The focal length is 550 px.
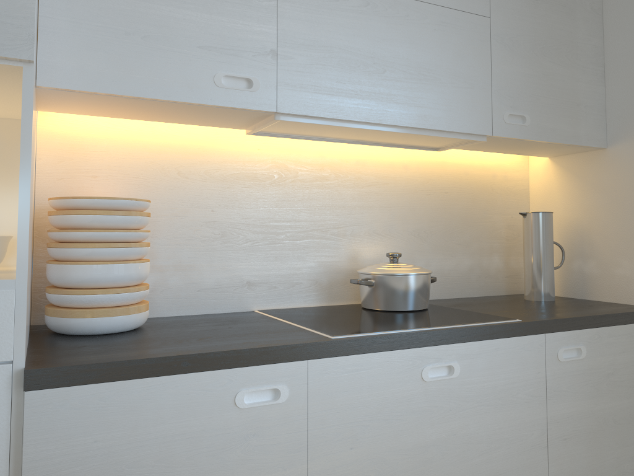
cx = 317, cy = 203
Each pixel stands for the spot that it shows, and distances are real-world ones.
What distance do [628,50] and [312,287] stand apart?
4.92 ft

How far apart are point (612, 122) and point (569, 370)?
3.31 feet

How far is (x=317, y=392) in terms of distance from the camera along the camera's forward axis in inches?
52.0

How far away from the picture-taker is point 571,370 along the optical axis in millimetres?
1713

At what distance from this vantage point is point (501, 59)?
193cm

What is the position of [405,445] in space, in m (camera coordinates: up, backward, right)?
(-0.63, -1.42, 0.23)

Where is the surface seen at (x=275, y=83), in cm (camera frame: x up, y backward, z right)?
(34, -153, -12)

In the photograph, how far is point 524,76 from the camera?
1.97 m

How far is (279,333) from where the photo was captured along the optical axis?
145 cm

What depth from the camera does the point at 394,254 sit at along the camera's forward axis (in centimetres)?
192

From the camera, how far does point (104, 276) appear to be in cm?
140

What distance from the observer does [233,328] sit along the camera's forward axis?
1.51 metres

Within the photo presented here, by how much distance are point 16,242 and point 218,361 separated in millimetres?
764

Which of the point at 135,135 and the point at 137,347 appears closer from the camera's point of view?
the point at 137,347

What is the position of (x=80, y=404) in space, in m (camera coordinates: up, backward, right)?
(-0.40, -1.09, -0.47)

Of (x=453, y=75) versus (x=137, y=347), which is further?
(x=453, y=75)

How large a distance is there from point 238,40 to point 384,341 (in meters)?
0.89

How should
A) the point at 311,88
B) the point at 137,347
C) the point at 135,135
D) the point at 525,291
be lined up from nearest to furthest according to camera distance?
the point at 137,347 → the point at 311,88 → the point at 135,135 → the point at 525,291

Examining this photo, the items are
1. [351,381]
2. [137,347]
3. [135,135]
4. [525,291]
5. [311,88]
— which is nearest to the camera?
[137,347]

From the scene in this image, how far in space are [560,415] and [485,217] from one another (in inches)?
35.6

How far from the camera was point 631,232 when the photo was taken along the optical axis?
2.06 meters

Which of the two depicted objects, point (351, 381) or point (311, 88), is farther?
point (311, 88)

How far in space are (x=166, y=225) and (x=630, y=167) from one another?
171 centimetres
